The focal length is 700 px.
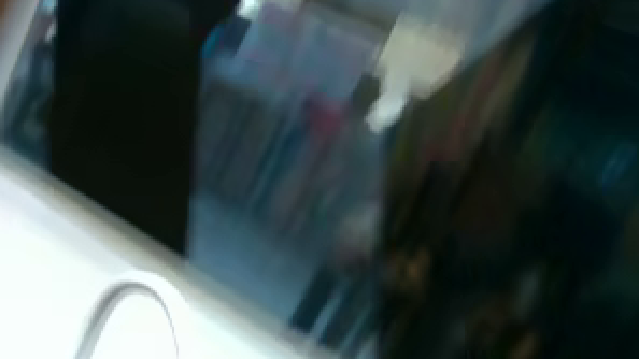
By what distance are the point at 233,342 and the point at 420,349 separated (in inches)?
6.96

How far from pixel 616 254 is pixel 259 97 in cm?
35.3

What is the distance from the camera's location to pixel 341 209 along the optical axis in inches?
27.51

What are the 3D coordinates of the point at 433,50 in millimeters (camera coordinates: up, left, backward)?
(118, -100, -674)

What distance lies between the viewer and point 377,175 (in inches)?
27.17

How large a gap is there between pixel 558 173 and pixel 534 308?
0.398 feet

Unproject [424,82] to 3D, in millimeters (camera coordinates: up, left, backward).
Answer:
(89, -93, -676)

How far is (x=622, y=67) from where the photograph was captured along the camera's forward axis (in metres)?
0.638

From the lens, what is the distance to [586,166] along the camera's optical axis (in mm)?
646

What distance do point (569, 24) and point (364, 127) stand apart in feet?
0.633

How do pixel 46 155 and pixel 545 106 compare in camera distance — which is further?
pixel 46 155

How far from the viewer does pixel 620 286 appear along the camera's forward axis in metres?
0.641

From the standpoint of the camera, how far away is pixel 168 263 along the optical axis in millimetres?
718

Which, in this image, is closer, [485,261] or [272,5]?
[485,261]

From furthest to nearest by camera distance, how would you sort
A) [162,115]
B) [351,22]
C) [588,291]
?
[162,115], [351,22], [588,291]

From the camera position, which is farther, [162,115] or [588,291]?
[162,115]

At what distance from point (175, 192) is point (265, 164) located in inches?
4.26

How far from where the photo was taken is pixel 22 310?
72.2 centimetres

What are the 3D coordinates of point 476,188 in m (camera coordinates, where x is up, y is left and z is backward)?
(-0.009, -0.137, -0.668)

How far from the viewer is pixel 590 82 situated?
25.35 inches

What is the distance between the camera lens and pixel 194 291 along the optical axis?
69.5 centimetres

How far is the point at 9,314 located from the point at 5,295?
22 mm

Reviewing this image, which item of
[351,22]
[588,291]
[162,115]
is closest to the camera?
[588,291]
